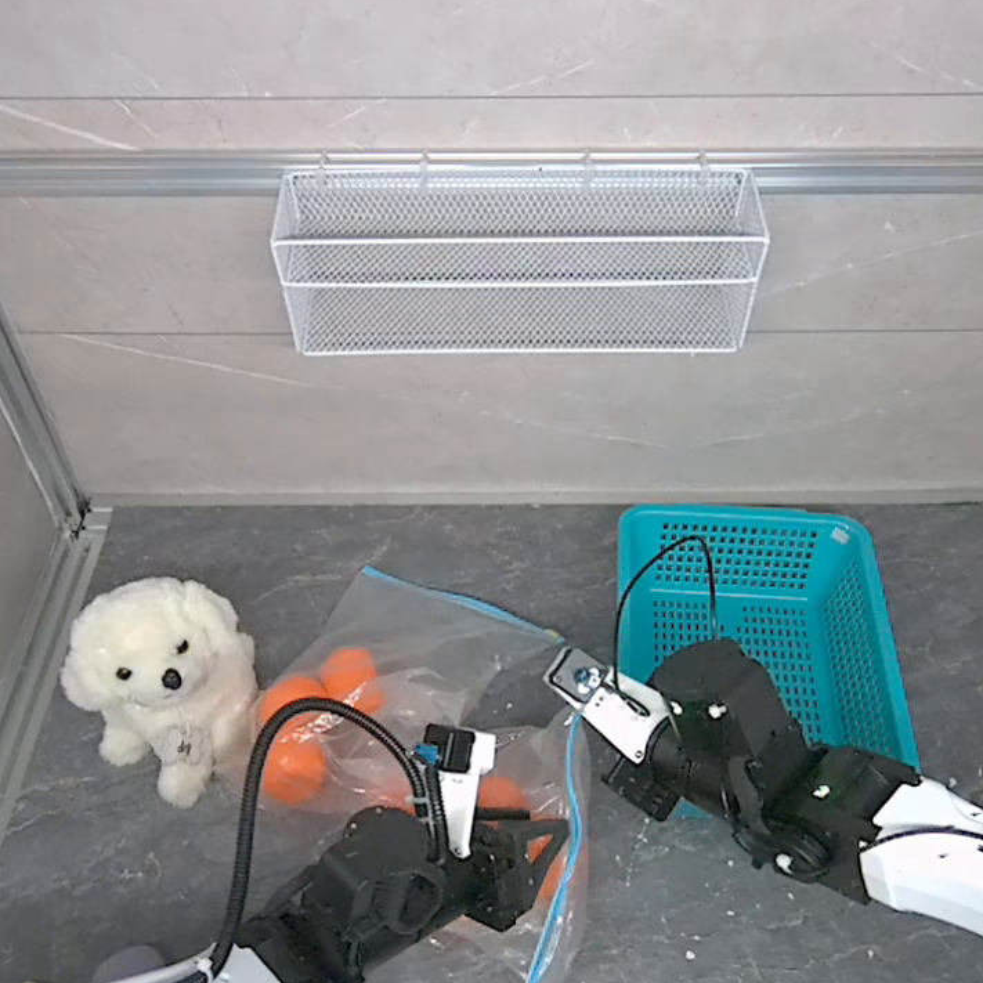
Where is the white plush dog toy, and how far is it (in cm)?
(167, 665), 86.1 cm
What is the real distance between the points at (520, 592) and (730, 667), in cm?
53.1
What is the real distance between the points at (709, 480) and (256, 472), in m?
0.560
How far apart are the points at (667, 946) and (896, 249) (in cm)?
71.3
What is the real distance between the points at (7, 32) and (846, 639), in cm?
95.1
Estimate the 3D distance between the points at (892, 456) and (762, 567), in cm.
25.4
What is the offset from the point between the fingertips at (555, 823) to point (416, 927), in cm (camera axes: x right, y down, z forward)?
-10.2, 4.5, -11.6
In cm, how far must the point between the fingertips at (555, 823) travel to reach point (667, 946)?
18.0
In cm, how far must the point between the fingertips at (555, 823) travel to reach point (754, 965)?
23.2
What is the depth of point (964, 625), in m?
1.115
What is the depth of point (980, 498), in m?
1.261
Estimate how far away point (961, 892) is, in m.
0.530
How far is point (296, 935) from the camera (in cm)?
66.2
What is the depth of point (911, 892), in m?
0.553
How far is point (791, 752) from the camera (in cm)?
63.3
